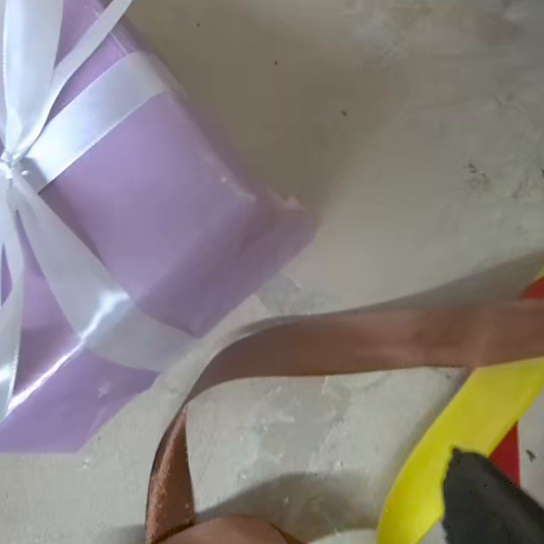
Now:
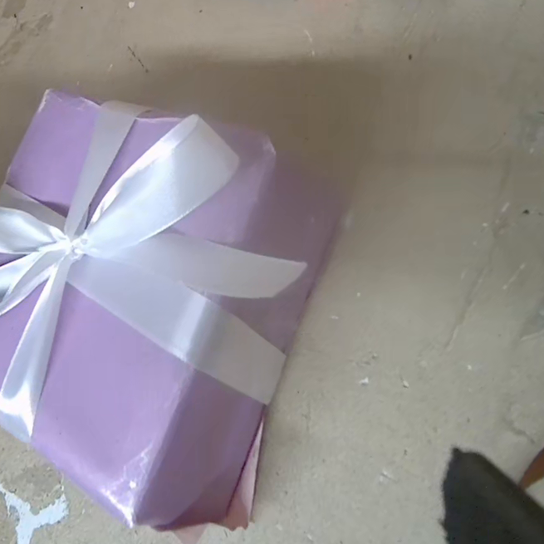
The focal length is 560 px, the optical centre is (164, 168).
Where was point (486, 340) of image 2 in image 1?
hidden
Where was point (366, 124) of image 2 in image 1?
hidden
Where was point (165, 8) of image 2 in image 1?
out of view
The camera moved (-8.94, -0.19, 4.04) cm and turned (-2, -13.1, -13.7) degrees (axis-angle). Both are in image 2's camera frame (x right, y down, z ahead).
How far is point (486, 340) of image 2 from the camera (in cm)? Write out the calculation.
Match in image 1: hidden, so can't triangulate
Depth by eye ≈ 21.7 cm
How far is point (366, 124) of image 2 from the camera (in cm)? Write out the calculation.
Match in image 1: hidden, so can't triangulate
Depth by eye ≈ 27.3 cm
